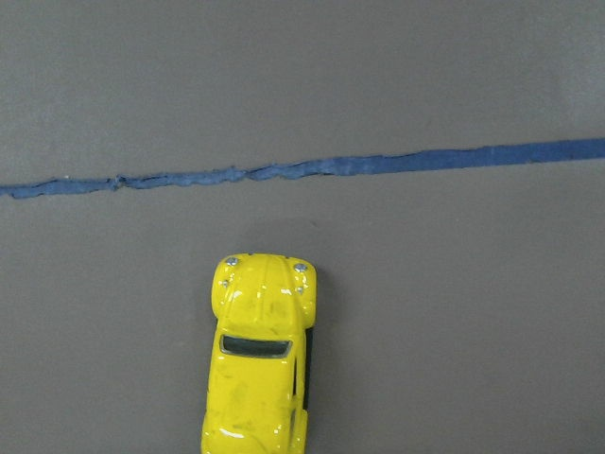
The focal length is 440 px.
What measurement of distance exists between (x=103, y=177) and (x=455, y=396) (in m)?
0.206

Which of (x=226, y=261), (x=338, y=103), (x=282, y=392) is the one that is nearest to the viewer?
(x=282, y=392)

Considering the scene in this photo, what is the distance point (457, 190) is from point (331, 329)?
9.2cm

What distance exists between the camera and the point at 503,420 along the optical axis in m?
0.207

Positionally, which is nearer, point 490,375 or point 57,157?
point 490,375

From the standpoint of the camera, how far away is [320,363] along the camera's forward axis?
21.5cm

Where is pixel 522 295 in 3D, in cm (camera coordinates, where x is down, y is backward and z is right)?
(3.2, -21.0, 10.5)

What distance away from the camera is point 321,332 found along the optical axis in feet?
0.708

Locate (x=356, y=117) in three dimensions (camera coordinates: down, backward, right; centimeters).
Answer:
(-5.6, -22.0, 2.7)

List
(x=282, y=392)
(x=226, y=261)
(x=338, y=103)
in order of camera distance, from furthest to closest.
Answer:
1. (x=338, y=103)
2. (x=226, y=261)
3. (x=282, y=392)

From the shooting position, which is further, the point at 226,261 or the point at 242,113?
the point at 242,113

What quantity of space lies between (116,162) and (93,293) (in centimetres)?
6.8

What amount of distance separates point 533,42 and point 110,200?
227mm

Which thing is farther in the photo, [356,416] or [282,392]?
[356,416]

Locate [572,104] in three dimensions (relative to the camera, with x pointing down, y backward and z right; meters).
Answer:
(-0.061, -0.213, 0.131)

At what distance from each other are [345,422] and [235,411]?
6.2 centimetres

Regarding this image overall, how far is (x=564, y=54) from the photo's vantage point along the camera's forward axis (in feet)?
0.705

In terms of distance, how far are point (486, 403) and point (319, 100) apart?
168 millimetres

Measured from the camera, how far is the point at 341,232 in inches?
8.57

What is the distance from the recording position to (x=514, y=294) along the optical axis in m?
0.210

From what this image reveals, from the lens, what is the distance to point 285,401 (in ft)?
0.583

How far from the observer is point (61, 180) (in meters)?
0.228

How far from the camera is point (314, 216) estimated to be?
219mm
